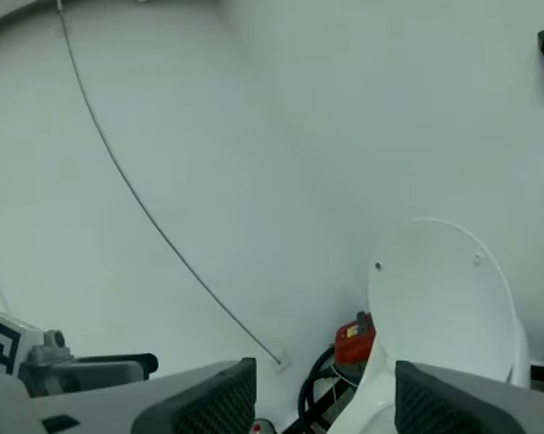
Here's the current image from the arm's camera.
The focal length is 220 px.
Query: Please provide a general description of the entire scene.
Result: The view shows a plain, pale wall crossed by a long, thin grey cable. At the lower right, a white fixture resembling a toilet has its rounded lid raised, with a red object and black cabling beside it. Dark, textured gripper fingers are visible along the bottom edge.
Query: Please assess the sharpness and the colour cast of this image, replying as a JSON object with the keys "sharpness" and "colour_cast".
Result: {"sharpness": "somewhat soft", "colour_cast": "slightly green"}
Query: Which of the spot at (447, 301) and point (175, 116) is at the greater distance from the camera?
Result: point (175, 116)
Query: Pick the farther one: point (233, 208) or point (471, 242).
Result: point (233, 208)
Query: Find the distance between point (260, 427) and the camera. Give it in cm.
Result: 71.0 centimeters
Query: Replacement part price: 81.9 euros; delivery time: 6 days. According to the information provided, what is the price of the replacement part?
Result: The replacement part is priced at 81.9 euros.
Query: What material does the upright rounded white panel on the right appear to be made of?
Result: It appears to be made of smooth, rigid plastic.
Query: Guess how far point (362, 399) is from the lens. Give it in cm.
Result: 44.5 centimeters
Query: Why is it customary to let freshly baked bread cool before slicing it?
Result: Cooling allows the interior of the bread to set, so that it slices cleanly without becoming gummy.
